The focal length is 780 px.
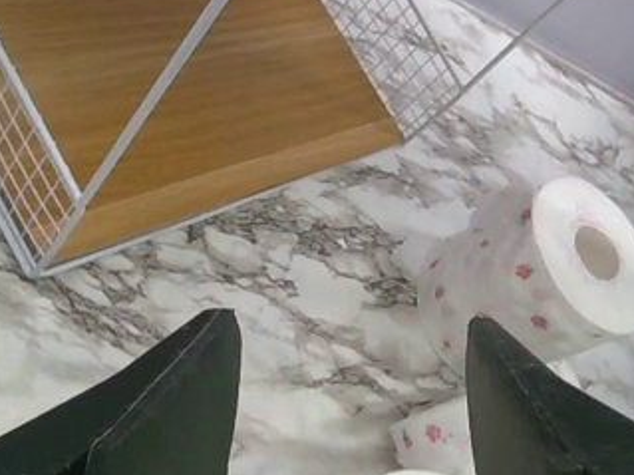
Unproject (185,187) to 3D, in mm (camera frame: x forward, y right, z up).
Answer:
(462, -76, 29)

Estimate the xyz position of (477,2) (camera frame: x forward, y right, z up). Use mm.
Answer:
(754, 158, 230)

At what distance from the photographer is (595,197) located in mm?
506

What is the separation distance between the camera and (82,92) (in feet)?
1.483

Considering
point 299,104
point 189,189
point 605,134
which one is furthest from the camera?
point 605,134

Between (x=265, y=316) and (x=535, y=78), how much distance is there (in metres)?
0.428

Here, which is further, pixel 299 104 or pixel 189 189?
pixel 299 104

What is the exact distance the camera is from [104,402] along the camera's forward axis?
0.100 meters

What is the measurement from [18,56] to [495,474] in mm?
406

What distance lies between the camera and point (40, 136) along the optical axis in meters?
0.350

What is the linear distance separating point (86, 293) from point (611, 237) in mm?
324

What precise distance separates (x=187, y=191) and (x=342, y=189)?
127mm

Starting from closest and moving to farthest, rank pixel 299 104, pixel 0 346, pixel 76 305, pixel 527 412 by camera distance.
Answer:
pixel 527 412, pixel 0 346, pixel 76 305, pixel 299 104

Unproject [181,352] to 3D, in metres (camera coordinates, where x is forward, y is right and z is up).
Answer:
(0.120, -0.020, -0.018)

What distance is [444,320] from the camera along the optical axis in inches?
20.38

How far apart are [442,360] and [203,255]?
0.594ft

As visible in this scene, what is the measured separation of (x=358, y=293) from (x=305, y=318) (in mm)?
49

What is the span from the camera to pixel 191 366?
0.374ft

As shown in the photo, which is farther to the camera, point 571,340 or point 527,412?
point 571,340

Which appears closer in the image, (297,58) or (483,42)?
(297,58)

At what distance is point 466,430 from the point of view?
40.7 centimetres

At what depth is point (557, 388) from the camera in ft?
0.327

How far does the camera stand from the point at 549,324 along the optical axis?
46.2 centimetres
